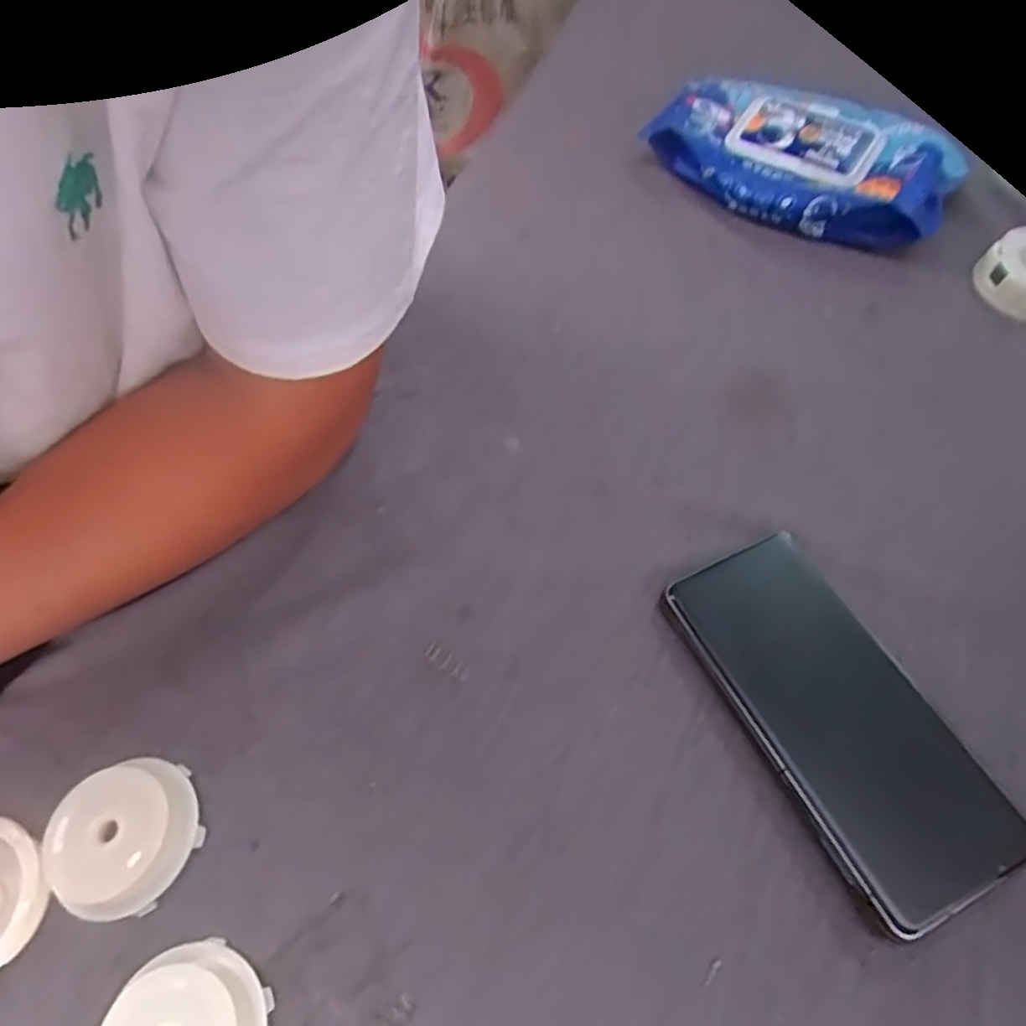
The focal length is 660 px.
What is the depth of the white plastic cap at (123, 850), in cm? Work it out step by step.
Endpoints: (42, 839), (204, 839)
True size ≈ 6.4 cm
Size in the image = 204 − 42 = 162 px
Distance from the camera = focal length × true size / size in the image = 660 × 6.4 / 162 = 26.1 cm
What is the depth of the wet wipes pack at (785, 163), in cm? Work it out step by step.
Endpoints: (643, 127), (944, 207)
True size ≈ 21.0 cm
Size in the image = √((944 − 643)² + (207 − 127)²) = 311 px
Distance from the camera = focal length × true size / size in the image = 660 × 21.0 / 311 = 44.6 cm
